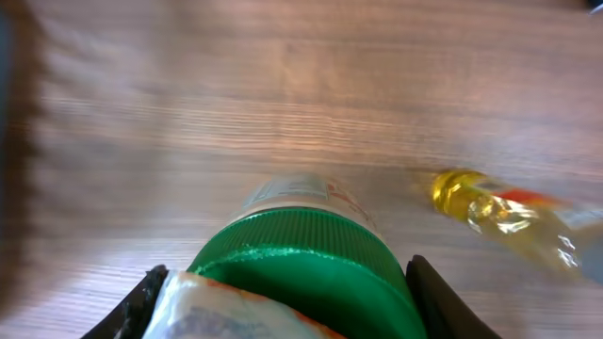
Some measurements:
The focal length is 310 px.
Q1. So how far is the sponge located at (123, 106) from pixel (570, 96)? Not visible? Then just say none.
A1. none

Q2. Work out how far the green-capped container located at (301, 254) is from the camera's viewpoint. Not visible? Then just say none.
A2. 69 millimeters

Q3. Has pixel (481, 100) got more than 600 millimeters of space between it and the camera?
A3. No

